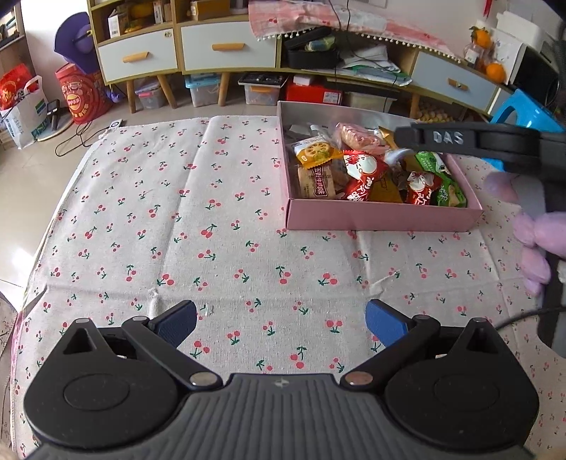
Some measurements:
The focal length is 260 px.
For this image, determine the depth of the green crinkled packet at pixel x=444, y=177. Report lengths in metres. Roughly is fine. approx. 0.28 meters
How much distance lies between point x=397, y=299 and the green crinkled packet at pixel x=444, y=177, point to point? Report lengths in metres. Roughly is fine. approx. 0.17 meters
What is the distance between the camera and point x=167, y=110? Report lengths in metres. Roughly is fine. approx. 1.02 meters
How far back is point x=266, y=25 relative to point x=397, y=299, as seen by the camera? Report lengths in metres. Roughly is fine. approx. 0.47 meters
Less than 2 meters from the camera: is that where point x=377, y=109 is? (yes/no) yes
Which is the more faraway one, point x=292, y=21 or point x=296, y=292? point x=292, y=21
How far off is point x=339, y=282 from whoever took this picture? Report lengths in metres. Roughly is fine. approx. 0.24 meters
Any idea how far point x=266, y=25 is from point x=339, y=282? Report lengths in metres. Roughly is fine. approx. 0.94 meters
